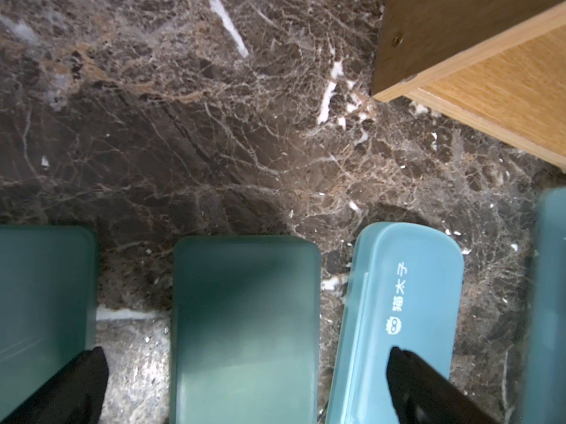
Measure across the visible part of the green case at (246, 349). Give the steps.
Actual size ≈ 6.7 cm
Endpoints: (171, 347), (317, 351)
Size in pixels = √((317 − 171)² + (351 − 347)²) = 146 px
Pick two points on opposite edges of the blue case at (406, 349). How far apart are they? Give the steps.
Actual size ≈ 7.1 cm
Endpoints: (340, 338), (451, 357)
Size in pixels = √((451 − 340)² + (357 − 338)²) = 113 px
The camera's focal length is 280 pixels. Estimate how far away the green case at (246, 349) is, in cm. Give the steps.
Distance from the camera = focal length × actual size / size in pixels = 280 × 6.7 / 146 = 12.8 cm
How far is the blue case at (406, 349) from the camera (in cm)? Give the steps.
Distance from the camera = focal length × actual size / size in pixels = 280 × 7.1 / 113 = 17.6 cm
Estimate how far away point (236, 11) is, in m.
0.150
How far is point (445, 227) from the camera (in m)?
0.197
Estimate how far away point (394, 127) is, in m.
0.183
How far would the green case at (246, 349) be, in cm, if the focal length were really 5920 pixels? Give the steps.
Distance from the camera = focal length × actual size / size in pixels = 5920 × 6.7 / 146 = 271.7 cm
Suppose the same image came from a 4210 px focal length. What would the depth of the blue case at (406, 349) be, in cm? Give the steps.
Distance from the camera = focal length × actual size / size in pixels = 4210 × 7.1 / 113 = 264.5 cm
